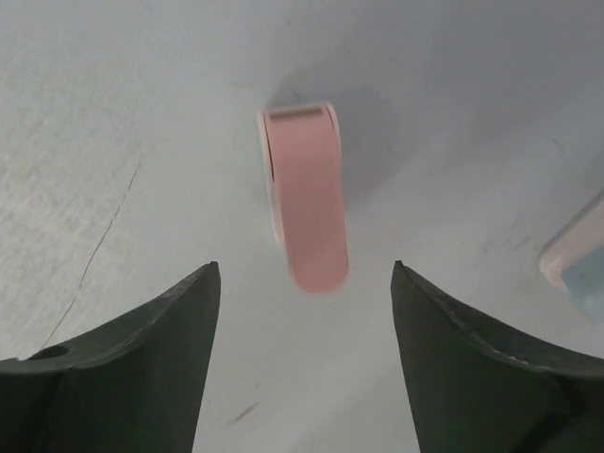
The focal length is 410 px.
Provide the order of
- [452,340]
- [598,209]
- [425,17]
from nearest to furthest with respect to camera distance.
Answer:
[452,340]
[425,17]
[598,209]

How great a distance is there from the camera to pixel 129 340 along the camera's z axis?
8.1 centimetres

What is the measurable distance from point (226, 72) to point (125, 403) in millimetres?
114

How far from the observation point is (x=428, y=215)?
7.49 inches

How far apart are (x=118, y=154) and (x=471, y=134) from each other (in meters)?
0.14

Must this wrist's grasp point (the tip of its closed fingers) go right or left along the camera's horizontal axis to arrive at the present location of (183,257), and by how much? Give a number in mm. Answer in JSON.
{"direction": "left", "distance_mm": 53}

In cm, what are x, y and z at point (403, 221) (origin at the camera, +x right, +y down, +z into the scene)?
(4.7, -0.2, 18.9)

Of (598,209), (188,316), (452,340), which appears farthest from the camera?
(598,209)

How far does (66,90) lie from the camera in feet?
0.46

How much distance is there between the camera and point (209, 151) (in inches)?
6.27

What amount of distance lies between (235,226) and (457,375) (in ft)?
0.38

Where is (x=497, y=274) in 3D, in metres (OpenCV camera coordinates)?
(0.105, 0.026, 0.215)

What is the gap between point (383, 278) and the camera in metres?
0.20

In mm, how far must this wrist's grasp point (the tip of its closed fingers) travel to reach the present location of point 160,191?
67

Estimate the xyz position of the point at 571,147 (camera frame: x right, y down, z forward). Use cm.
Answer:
(12.4, -3.6, 18.4)

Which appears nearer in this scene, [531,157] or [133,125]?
[133,125]

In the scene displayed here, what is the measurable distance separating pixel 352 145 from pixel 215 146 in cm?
5.5

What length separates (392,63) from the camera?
153 millimetres

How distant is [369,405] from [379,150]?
167 mm

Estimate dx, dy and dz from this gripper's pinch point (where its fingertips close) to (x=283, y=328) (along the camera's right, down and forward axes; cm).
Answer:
(-1.1, 3.6, 6.1)

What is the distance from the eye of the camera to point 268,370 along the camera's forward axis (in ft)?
0.73

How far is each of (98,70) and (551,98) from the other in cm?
17.9

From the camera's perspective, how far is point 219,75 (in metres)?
0.15

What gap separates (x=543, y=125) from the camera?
0.578 ft

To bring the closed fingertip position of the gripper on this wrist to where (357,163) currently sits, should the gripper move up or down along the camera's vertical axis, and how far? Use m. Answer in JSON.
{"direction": "up", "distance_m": 0.043}

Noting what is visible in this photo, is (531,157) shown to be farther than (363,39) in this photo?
Yes
